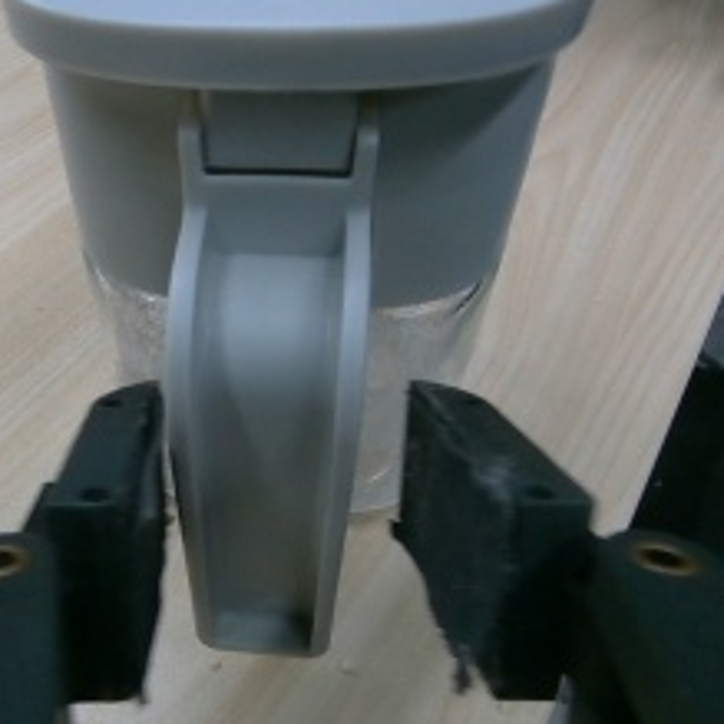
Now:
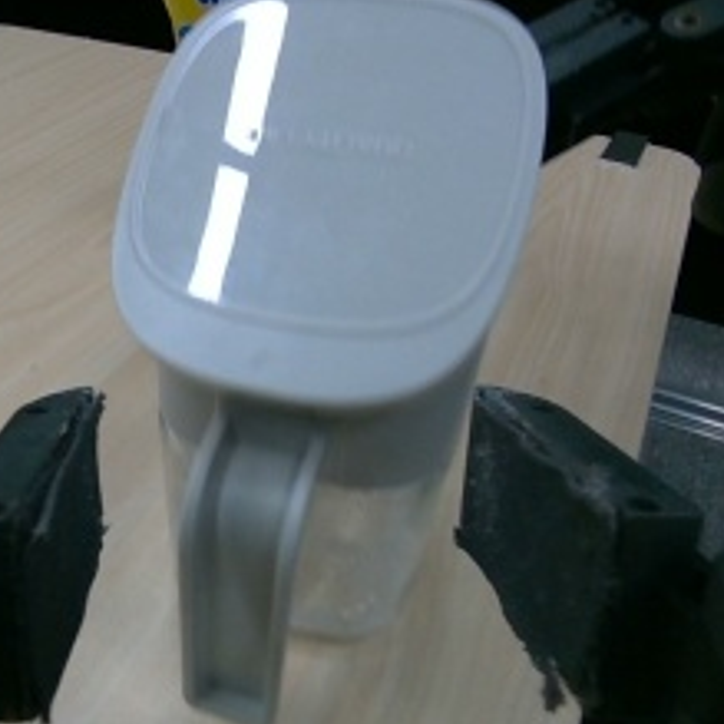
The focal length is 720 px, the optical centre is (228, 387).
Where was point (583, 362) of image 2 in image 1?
[710, 107]
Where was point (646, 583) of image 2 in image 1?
on the gripper
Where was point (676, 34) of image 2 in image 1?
out of view
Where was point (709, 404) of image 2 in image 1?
out of view
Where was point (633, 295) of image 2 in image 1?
out of view
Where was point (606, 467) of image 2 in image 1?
on the gripper
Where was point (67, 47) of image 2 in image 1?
out of view
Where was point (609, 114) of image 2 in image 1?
out of view
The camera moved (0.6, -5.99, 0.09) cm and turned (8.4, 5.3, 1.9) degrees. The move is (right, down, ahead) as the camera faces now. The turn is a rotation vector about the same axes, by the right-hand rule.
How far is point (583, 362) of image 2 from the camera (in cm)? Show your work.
In image 1: (710, 107)
Lens distortion: small
Without the rotation = (710, 107) rotated by (-8.4, -5.3, -1.9) degrees = (594, 221)
Parallax in y = 221 - 362 = -141 px
Pixels from centre = 221 - 387 = -166 px
Depth = (focal length * move down - pixels from centre * move ahead) / parallax = (720 * (-5.99) - (-166) * 0.09) / (-141) = (-4312.8 - (-14.94)) / (-141) = -4297.86 / (-141) = 30.5 cm
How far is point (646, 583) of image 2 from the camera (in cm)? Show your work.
In image 1: it moves with the camera, so can't triangulate
Depth ~ 7.2 cm
